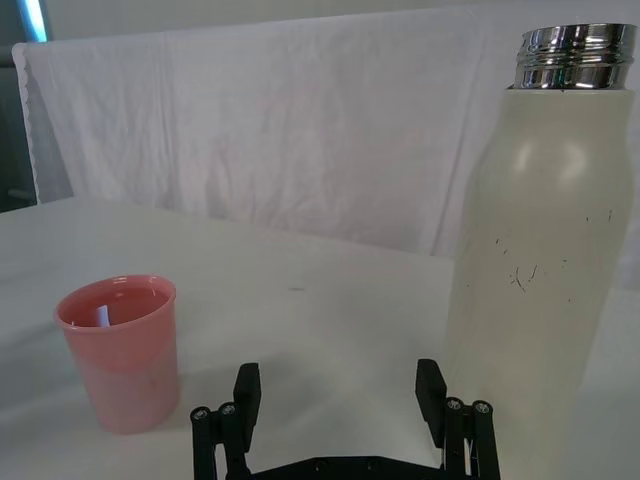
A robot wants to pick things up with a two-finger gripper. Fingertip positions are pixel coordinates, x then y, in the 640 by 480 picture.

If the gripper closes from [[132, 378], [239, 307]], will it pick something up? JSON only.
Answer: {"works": false, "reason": "slips"}

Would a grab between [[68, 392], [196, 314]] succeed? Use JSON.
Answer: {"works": true}

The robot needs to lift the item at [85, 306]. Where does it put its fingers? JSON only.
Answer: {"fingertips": [[42, 364], [197, 322]]}

